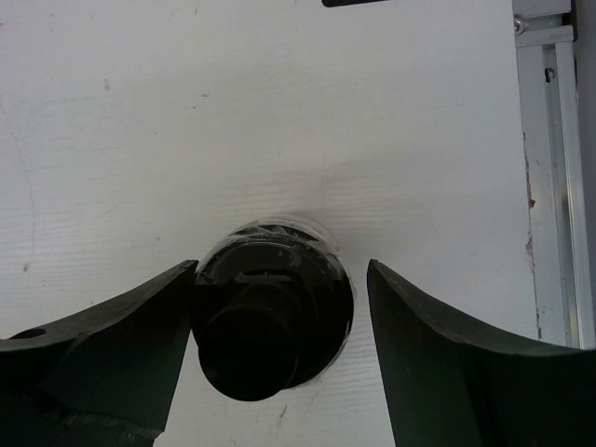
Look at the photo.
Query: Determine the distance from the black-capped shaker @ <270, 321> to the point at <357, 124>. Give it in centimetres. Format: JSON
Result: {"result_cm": 16.9}
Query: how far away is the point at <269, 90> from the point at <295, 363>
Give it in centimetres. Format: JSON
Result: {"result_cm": 18.4}
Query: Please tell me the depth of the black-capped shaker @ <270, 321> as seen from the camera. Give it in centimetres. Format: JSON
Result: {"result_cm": 9.1}
